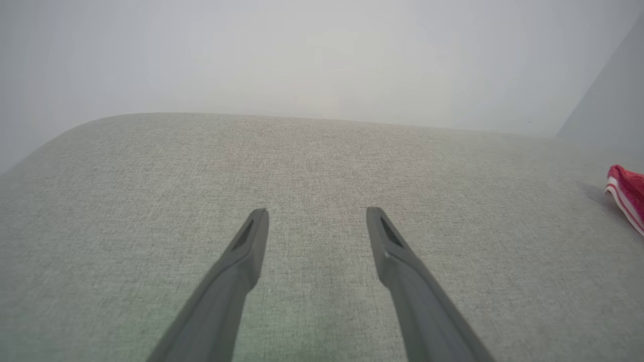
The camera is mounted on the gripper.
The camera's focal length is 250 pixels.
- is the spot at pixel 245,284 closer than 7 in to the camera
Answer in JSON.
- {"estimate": true}
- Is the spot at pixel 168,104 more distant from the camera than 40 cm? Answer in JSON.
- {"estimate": true}
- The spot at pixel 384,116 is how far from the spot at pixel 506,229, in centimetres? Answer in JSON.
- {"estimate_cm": 41.8}
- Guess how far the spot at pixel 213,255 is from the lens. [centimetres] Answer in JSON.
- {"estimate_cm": 15.9}
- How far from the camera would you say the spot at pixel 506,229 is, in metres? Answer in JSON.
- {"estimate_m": 0.193}
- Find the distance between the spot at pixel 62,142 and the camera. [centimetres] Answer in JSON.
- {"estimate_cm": 28.1}
